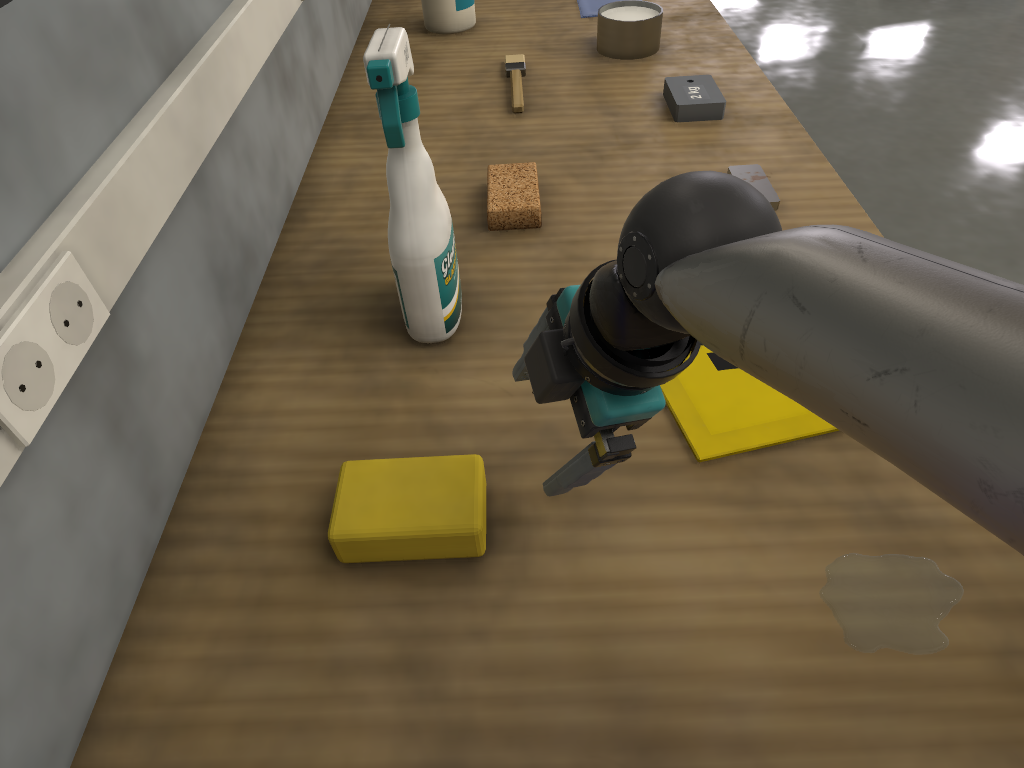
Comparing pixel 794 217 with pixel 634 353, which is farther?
pixel 794 217

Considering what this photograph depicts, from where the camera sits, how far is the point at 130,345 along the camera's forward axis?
1.603ft

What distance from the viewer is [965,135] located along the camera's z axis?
2667 millimetres

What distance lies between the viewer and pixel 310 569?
1.603 ft

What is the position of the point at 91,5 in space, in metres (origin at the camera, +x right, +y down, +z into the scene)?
(-0.294, -0.265, 0.464)

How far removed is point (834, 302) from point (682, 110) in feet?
2.76

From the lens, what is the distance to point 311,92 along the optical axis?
0.96m

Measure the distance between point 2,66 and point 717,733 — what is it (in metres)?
0.57

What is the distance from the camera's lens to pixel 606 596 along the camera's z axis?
46.2 cm

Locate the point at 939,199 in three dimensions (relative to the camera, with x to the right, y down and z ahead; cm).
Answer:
(152.1, -65.6, 235.7)

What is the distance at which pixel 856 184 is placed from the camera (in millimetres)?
2455

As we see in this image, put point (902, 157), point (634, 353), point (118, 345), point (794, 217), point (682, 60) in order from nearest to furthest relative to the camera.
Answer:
point (634, 353)
point (118, 345)
point (794, 217)
point (682, 60)
point (902, 157)

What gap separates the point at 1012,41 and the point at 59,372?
4356 mm

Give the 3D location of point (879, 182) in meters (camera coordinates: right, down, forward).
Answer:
(1.362, -0.747, 2.456)

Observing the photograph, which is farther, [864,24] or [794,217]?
[864,24]

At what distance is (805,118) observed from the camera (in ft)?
9.33

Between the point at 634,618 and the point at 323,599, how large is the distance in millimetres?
218

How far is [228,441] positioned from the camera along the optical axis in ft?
1.90

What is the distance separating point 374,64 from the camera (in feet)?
1.50

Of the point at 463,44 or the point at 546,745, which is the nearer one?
the point at 546,745

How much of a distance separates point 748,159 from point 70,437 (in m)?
0.81

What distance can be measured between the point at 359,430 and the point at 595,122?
0.63 meters

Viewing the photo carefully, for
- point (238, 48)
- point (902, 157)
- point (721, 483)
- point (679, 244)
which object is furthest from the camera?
point (902, 157)
